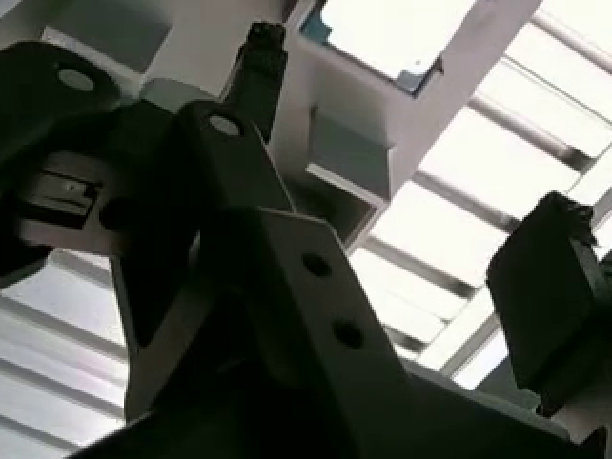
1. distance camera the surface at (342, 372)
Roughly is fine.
7cm
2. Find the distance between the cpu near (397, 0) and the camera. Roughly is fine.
25cm
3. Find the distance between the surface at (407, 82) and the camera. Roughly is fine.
27cm
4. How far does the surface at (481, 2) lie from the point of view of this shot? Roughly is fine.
26cm
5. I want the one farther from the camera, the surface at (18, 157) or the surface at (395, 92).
The surface at (395, 92)
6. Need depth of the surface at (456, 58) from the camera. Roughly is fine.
27cm
